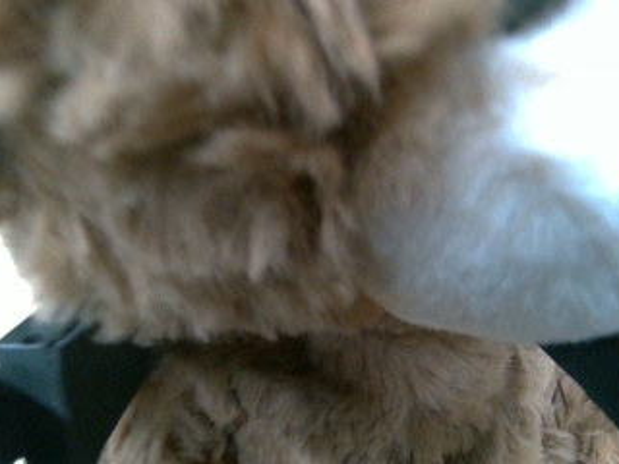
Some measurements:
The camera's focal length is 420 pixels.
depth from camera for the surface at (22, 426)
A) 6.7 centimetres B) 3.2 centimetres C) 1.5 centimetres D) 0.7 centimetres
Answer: A
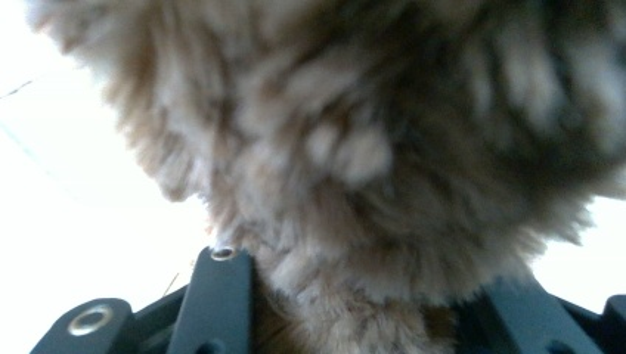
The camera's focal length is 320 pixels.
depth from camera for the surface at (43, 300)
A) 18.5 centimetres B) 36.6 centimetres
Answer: A
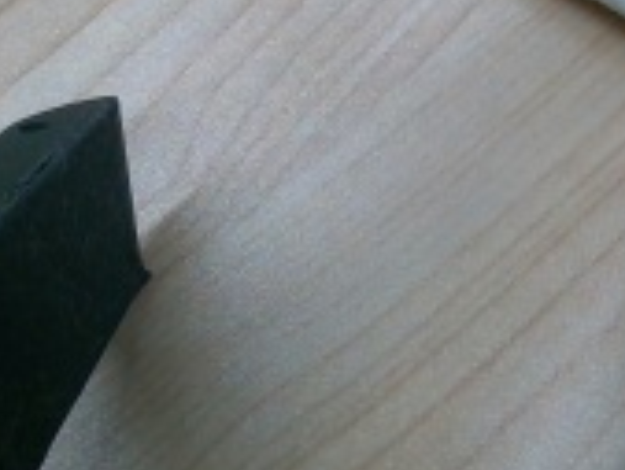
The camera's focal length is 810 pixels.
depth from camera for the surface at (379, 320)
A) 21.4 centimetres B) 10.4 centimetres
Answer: B
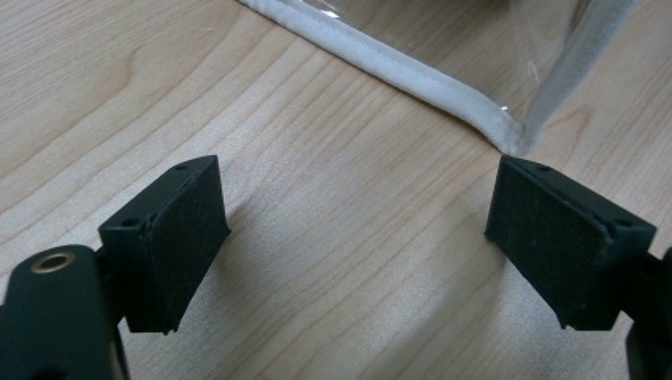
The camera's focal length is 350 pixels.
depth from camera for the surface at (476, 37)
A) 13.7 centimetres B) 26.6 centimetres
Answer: A
